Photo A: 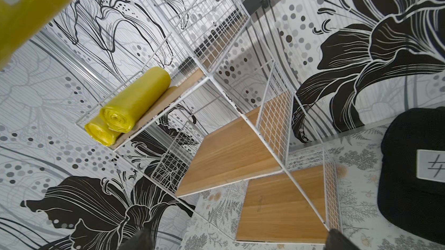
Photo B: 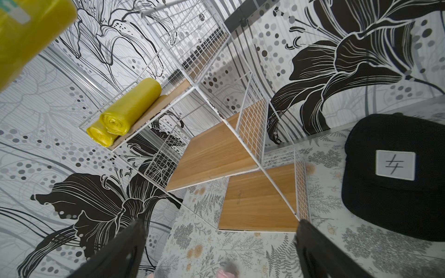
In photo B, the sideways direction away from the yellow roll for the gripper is right.
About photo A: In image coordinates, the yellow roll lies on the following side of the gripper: left.
